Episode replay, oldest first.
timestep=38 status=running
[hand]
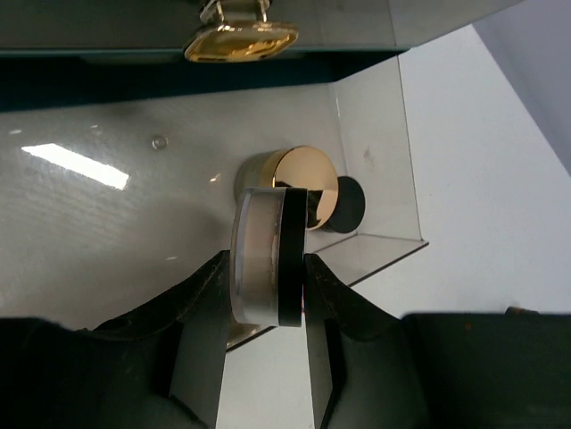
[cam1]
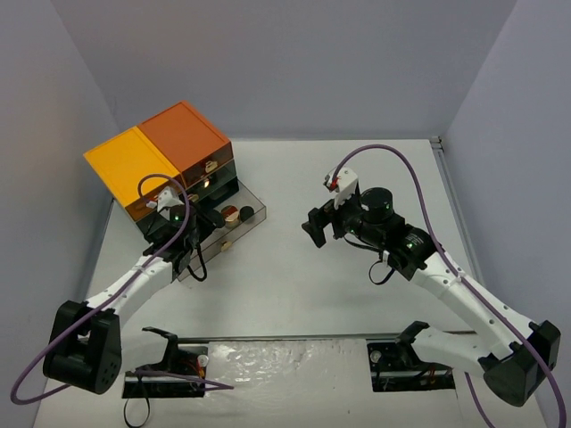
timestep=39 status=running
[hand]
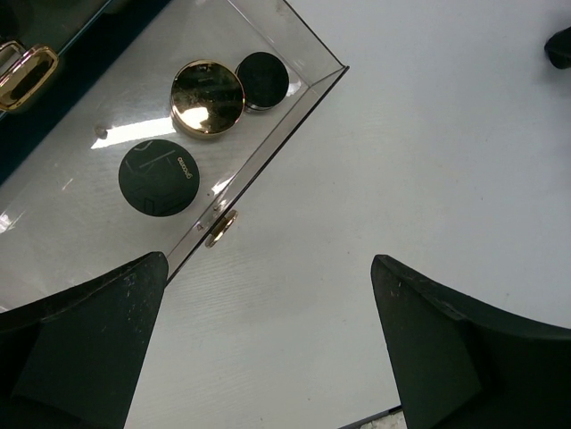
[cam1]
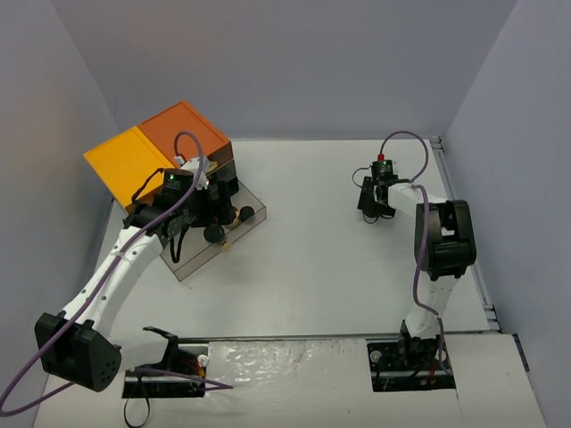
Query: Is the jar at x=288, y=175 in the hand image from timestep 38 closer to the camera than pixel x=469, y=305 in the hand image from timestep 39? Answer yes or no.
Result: No.
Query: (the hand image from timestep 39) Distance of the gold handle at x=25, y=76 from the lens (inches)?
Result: Around 6.6in.
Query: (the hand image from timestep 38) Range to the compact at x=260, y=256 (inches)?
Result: Around 5.1in.
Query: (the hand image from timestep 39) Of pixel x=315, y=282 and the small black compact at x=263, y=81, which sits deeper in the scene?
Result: Pixel x=315, y=282.
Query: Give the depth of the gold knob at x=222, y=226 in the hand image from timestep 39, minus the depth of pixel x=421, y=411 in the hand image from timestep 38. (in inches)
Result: 9.6in.
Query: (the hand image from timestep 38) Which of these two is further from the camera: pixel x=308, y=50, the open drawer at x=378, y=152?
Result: The open drawer at x=378, y=152.
